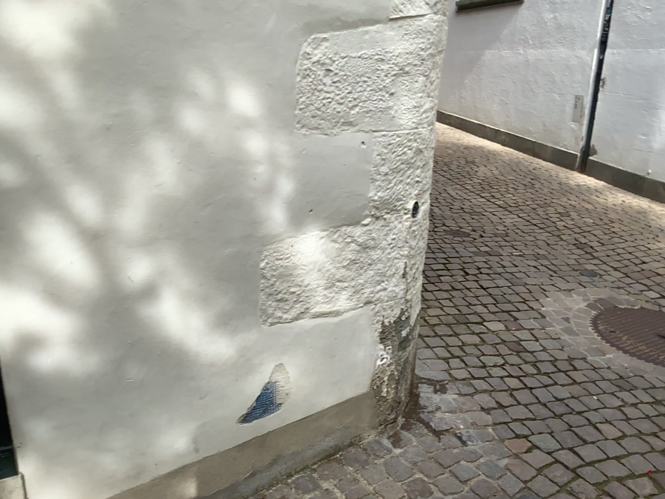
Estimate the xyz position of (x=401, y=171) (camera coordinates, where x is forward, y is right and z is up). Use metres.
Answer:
(1.99, 0.23, 0.26)

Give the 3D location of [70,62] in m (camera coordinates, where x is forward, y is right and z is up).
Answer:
(1.31, -0.58, 0.41)

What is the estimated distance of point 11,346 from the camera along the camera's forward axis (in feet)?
4.56

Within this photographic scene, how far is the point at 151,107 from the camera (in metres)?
1.44

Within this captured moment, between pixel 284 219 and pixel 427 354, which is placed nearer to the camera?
pixel 284 219

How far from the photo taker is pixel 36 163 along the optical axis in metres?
1.32

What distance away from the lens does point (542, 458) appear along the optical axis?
220cm

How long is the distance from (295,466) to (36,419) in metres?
0.91

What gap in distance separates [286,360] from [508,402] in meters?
1.12

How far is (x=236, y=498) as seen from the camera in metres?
1.92

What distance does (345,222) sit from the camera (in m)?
1.91

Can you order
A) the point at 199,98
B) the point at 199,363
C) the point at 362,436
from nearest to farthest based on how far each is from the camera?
the point at 199,98
the point at 199,363
the point at 362,436

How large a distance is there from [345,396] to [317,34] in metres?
1.22

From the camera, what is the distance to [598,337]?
125 inches

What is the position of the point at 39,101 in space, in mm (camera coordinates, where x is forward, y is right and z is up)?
(1295, -641, 323)

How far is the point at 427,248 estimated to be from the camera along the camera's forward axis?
4.16 meters

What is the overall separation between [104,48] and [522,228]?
4.11m

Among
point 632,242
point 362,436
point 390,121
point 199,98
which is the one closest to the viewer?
point 199,98

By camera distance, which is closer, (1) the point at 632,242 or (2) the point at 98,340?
(2) the point at 98,340

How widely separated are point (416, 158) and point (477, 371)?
1205mm

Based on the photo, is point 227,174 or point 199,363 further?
point 199,363

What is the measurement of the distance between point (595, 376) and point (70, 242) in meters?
2.38

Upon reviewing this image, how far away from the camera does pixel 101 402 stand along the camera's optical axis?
157cm
